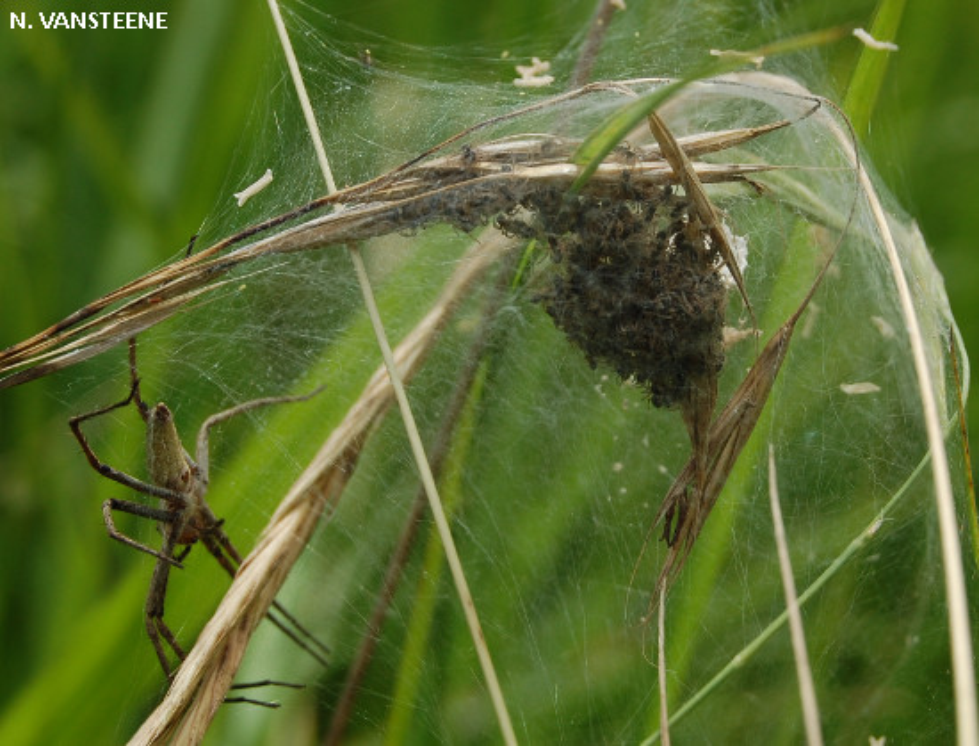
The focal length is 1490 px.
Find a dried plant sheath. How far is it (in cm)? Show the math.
Position in the image: (720, 451)
Endpoints: (648, 611), (833, 251)
Size in the image = √((833 − 648)² + (611 − 251)²) = 405 px
Actual size ≈ 3.3 cm
Depth = focal length × actual size / size in the image = 1490 × 3.3 / 405 = 12.1 cm
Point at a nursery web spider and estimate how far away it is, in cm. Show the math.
Position in the image: (178, 510)
Endpoints: (132, 339), (257, 702)
Size in the image = √((257 − 132)² + (702 − 339)²) = 384 px
Actual size ≈ 3.7 cm
Depth = focal length × actual size / size in the image = 1490 × 3.7 / 384 = 14.4 cm
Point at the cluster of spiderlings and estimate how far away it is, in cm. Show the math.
Position in the image: (634, 287)
Endpoints: (556, 191), (709, 383)
Size in the image = √((709 − 556)² + (383 − 191)²) = 246 px
Actual size ≈ 2.0 cm
Depth = focal length × actual size / size in the image = 1490 × 2.0 / 246 = 12.1 cm
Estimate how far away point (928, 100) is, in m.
0.180
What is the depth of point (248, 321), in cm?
14.6
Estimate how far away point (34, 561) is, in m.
0.174
